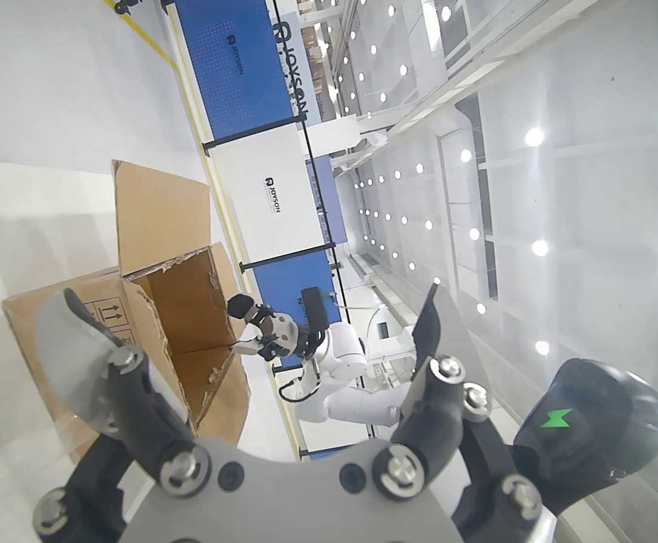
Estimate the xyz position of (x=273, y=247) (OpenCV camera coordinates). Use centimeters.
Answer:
(-63.6, -27.5, 326.1)

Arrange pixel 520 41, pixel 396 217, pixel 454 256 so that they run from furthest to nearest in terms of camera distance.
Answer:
pixel 396 217 → pixel 454 256 → pixel 520 41

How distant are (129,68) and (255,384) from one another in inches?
120.72

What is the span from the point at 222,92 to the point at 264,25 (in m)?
0.77

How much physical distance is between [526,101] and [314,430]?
5504 mm

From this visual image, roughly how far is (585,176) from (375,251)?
196.75 inches

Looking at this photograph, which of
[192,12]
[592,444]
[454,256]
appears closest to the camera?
[592,444]

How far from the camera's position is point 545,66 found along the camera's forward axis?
3.79 meters

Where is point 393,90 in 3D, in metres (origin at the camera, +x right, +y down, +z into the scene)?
(1.388, -3.884, 6.253)

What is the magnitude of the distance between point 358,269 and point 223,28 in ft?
19.59

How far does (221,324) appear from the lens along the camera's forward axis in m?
0.60

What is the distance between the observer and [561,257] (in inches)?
164.66

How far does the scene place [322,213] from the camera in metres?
3.27

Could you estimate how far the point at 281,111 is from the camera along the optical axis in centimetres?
295.1

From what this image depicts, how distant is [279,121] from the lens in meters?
2.97

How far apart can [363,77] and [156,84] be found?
643.6cm

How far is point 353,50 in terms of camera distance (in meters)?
7.01

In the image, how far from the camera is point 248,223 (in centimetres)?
317.0

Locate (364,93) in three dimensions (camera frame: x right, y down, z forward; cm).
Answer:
(88.9, -446.7, 722.6)

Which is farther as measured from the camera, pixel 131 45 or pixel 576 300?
pixel 576 300

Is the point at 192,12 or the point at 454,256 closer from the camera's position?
the point at 192,12

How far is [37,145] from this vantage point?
938mm

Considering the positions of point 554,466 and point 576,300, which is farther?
point 576,300
